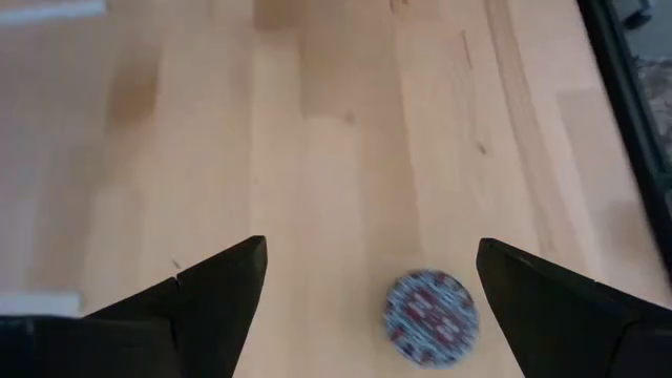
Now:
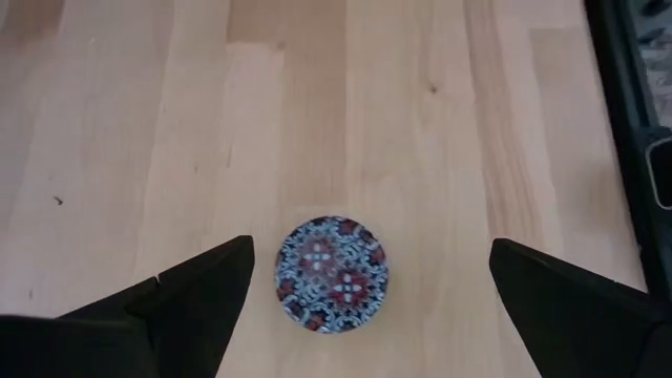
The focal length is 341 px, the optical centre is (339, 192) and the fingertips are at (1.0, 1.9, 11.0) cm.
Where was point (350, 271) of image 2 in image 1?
[448, 315]
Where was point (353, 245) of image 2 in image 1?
[447, 293]
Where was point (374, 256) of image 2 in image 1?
[465, 302]
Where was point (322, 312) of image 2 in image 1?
[430, 350]
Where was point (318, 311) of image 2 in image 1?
[426, 349]
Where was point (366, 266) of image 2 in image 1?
[460, 310]
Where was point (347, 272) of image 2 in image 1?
[446, 316]
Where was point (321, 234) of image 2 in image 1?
[421, 286]
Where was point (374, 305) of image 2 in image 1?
[471, 342]
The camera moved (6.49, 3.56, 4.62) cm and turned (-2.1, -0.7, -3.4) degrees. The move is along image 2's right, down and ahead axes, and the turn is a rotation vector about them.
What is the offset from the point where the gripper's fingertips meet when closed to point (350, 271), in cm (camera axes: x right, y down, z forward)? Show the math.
Match in image 1: (448, 315)
Lens distortion: small
With the camera's turn undone = (448, 315) rotated by (2.1, 0.7, 3.4) degrees = (444, 308)
Parallax in x = 444 - 350 = 94 px
Pixels from centre = 444 - 339 = 105 px
Depth = (focal length · move right - pixels from centre · move ahead) / parallax = (341 · 6.49 - 105 · 4.62) / 94 = (2213.09 - 485.1) / 94 = 1727.99 / 94 = 18.4 cm
Right of the camera = (x - centre x) · depth / focal length = (350 - 339) · 18.4 / 341 = 0.6 cm
Down from the camera = (y - centre y) · depth / focal length = (271 - 192) · 18.4 / 341 = 4.3 cm
Offset = (right, down, depth) - fingertips = (0.6, 4.3, 18.4) - (1.0, 1.9, 11.0) = (-0.4, 2.4, 7.4) cm
Is that point where the fingertips would close? no
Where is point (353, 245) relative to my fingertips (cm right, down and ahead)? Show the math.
Match in image 1: (447, 293)
Lens distortion: small
With the camera's turn undone = (447, 293) rotated by (2.1, 0.7, 3.4) degrees = (445, 286)
Parallax in x = 445 - 353 = 92 px
Pixels from centre = 445 - 339 = 106 px
Depth = (focal length · move right - pixels from centre · move ahead) / parallax = (341 · 6.49 - 106 · 4.62) / 92 = (2213.09 - 489.72) / 92 = 1723.37 / 92 = 18.7 cm
Right of the camera = (x - centre x) · depth / focal length = (353 - 339) · 18.7 / 341 = 0.8 cm
Down from the camera = (y - centre y) · depth / focal length = (245 - 192) · 18.7 / 341 = 2.9 cm
Offset = (right, down, depth) - fingertips = (0.8, 2.9, 18.7) - (1.0, 1.9, 11.0) = (-0.2, 1.0, 7.7) cm
Is that point where the fingertips would close? no
